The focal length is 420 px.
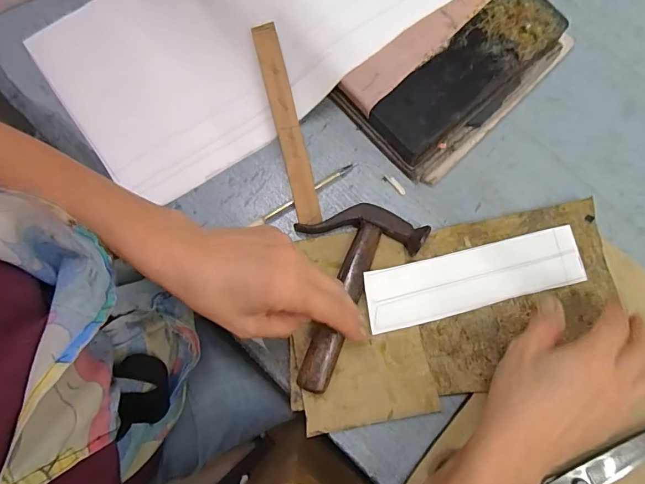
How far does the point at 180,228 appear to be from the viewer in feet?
0.95

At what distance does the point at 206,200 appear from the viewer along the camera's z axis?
16.23 inches

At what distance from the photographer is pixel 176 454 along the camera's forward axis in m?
0.48

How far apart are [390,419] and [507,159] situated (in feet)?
0.89

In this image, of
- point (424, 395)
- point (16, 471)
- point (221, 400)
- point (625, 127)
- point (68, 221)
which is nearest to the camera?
point (16, 471)

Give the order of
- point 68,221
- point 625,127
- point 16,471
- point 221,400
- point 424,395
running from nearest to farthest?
point 16,471
point 68,221
point 424,395
point 625,127
point 221,400

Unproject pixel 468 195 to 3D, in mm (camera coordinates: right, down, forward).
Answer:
(141, -45, 405)

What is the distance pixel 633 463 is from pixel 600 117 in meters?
0.32

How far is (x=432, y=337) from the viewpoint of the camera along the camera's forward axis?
37.9 cm

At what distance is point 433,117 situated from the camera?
37.5cm

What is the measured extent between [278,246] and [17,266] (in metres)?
0.18

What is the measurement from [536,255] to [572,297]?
0.158 ft

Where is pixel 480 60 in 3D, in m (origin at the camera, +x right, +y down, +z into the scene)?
(0.145, -0.166, 0.384)

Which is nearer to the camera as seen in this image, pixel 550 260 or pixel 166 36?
pixel 550 260

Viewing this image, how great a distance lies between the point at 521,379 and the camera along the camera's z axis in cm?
29.4

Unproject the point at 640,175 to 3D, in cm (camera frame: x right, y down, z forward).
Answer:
(30.9, -6.5, 40.6)

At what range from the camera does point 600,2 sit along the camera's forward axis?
0.43m

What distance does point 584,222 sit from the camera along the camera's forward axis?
1.267 feet

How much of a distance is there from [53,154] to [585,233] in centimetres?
44.8

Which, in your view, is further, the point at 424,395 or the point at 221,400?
the point at 221,400

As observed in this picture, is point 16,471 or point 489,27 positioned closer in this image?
point 16,471

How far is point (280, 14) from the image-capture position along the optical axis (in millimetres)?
393

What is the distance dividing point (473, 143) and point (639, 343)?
21.5cm
